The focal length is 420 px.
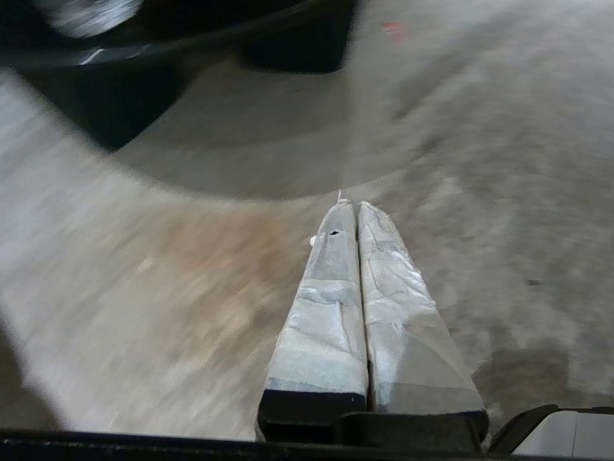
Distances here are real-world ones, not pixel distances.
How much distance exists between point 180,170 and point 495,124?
0.66 meters

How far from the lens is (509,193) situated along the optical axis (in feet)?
2.60

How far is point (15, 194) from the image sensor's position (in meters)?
0.83

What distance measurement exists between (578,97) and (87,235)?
3.482ft

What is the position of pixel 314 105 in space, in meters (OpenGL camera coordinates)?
(0.016, 0.271, -0.901)

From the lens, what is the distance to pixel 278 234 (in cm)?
77.3

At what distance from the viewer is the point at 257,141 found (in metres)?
0.87

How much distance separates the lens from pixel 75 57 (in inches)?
14.46

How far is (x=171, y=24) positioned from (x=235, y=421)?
0.55 meters

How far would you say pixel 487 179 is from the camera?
0.81m

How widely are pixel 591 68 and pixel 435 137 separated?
42.6cm

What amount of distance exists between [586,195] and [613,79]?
13.16 inches

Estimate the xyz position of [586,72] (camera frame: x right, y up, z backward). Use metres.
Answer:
(0.634, 0.358, -0.925)

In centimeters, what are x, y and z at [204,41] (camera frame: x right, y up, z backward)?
(-9.2, 16.9, -37.4)

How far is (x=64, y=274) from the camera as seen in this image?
29.77 inches

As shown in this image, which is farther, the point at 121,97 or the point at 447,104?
the point at 447,104

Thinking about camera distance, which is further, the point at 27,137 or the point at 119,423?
the point at 27,137

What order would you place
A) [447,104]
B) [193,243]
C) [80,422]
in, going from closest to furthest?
[80,422] → [193,243] → [447,104]

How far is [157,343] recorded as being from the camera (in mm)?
697

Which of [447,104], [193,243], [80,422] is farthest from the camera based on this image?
[447,104]

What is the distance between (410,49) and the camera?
3.170 ft

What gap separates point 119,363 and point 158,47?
1.737 ft

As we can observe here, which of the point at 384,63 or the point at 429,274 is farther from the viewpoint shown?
the point at 384,63
